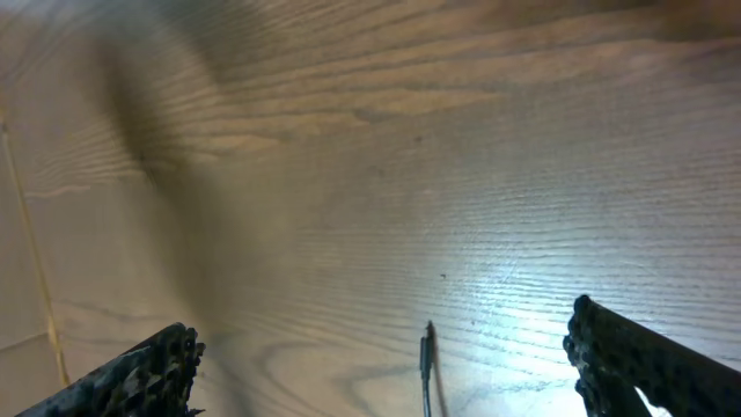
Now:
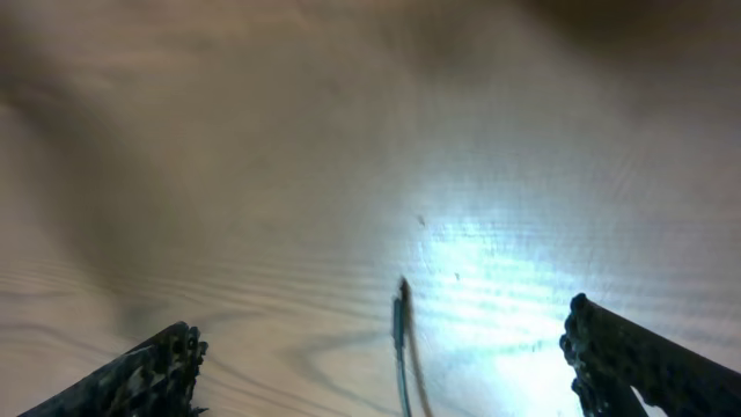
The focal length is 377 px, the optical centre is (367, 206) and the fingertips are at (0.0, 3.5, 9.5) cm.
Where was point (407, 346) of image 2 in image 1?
[432, 379]
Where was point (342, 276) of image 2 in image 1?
[381, 317]
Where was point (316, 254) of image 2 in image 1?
[362, 298]
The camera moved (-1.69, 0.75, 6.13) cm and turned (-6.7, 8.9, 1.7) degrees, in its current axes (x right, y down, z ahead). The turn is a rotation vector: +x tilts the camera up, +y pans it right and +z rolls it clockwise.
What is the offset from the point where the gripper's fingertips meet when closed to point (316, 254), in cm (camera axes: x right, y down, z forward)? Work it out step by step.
In image 1: (362, 298)
Lens distortion: small, but there's too little parallax to triangulate reliably
Depth by eye: about 23.9 cm
Right of the camera = (x - centre x) * depth / focal length = (316 - 367) * 23.9 / 377 = -3.2 cm
Down from the camera = (y - centre y) * depth / focal length = (254 - 206) * 23.9 / 377 = 3.0 cm
Offset = (right, down, depth) - fingertips = (-3.2, 3.0, 23.9) - (0.0, 3.5, 9.5) = (-3.2, -0.5, 14.4) cm
Would the fingertips close on that exact spot? no
